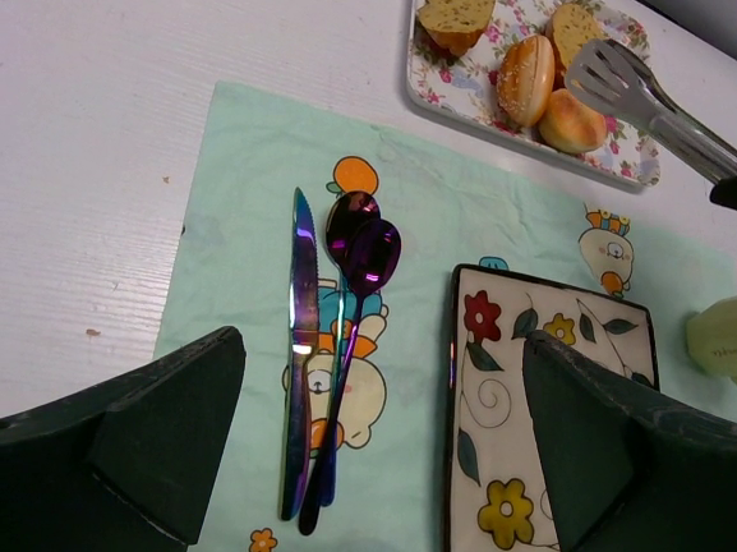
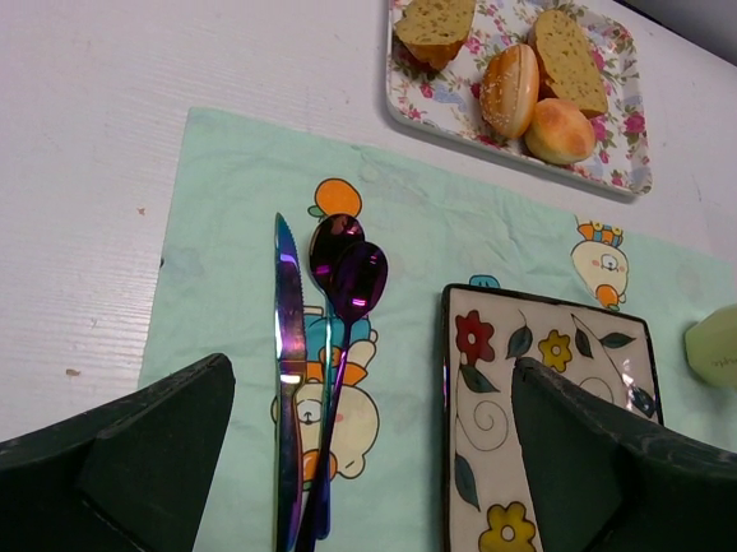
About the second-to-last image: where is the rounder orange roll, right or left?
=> right
